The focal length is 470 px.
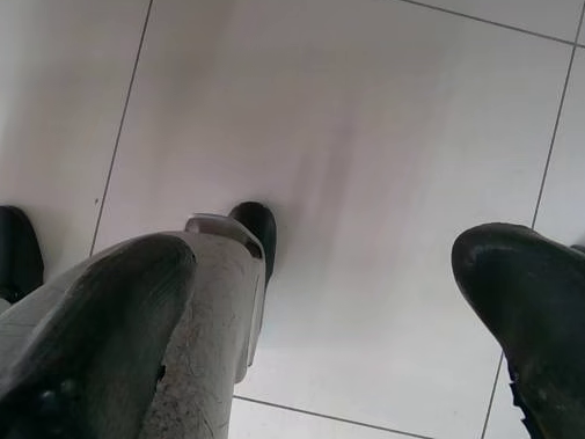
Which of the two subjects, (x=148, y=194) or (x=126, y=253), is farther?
(x=148, y=194)

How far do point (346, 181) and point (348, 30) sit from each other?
18.7cm

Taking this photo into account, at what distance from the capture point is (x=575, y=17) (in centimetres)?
57.4

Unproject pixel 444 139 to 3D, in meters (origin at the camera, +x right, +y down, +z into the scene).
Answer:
(0.189, -0.100, 0.577)

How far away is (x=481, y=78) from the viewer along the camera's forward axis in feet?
1.897

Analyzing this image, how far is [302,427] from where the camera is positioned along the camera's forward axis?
1.964 ft

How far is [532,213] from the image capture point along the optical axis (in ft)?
1.916

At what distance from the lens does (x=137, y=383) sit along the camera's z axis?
0.072 meters

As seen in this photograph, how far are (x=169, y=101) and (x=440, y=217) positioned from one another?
0.363 meters

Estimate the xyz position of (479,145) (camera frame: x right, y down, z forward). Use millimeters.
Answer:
(233, -93, 579)

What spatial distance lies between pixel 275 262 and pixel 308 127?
0.170 metres

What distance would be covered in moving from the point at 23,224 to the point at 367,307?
1.415 ft

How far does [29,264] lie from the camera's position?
0.554 m

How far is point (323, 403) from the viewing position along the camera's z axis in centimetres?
59.8

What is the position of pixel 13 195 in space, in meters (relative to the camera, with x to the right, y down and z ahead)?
(-0.339, -0.030, 0.558)

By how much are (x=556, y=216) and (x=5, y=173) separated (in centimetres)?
68.2

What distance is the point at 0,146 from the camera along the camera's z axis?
1.826 feet

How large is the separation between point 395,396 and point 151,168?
42.0 cm

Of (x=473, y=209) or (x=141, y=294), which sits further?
(x=473, y=209)

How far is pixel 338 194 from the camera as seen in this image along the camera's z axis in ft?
1.888

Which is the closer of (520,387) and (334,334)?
(520,387)
